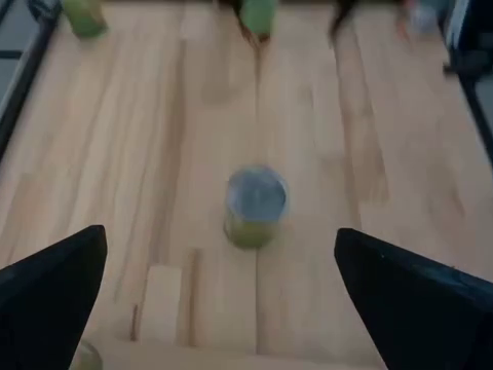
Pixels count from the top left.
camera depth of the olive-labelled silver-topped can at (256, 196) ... 36.3 centimetres
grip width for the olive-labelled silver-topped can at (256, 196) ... 6.3 centimetres
